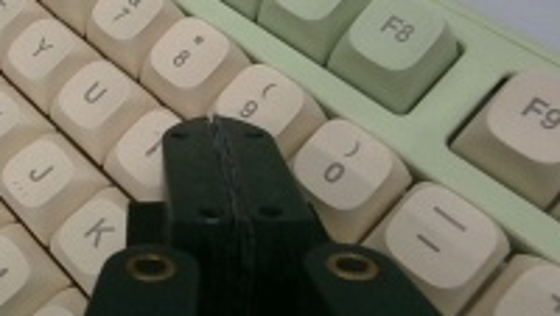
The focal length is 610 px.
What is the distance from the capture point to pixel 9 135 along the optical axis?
0.116 meters

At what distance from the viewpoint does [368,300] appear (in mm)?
64

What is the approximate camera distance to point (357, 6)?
0.398 ft

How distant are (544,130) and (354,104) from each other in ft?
0.102

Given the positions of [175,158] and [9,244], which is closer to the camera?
[175,158]

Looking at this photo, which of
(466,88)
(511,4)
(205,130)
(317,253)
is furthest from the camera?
(511,4)

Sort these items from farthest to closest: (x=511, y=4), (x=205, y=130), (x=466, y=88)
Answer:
1. (x=511, y=4)
2. (x=466, y=88)
3. (x=205, y=130)

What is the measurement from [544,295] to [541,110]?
0.030 meters

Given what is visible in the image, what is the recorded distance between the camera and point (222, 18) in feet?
0.426

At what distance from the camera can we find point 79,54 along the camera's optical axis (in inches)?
4.90

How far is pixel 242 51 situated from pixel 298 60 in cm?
1.2

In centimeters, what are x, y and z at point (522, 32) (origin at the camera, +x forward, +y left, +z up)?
(16.3, -5.8, 3.1)

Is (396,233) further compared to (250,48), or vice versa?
(250,48)

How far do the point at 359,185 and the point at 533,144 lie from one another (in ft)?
0.091

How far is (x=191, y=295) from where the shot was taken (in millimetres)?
63

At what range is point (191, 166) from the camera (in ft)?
0.275

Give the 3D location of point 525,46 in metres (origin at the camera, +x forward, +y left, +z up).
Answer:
(0.124, -0.045, 0.021)

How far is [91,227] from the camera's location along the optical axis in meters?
0.107

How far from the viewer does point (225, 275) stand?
7.3cm

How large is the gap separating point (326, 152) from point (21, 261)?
0.191 ft

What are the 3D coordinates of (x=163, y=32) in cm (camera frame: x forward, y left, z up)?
(12.5, 2.4, 2.6)

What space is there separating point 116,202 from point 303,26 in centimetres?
5.0
